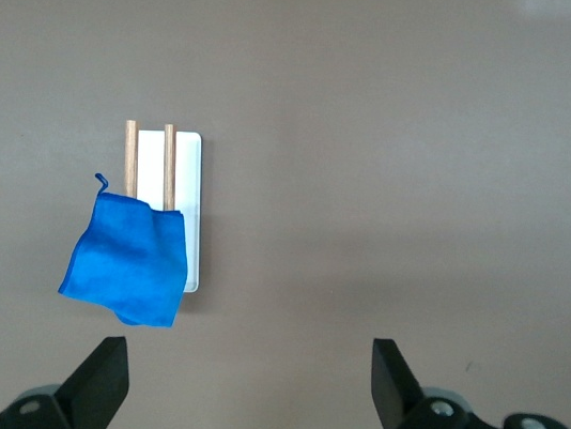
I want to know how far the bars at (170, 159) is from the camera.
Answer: 52 centimeters.
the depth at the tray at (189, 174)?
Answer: 61 centimeters.
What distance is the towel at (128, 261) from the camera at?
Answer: 47 centimeters.
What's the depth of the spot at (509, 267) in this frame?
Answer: 69 centimeters.
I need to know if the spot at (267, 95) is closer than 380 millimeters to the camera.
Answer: Nope.
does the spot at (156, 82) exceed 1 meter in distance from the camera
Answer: Nope.
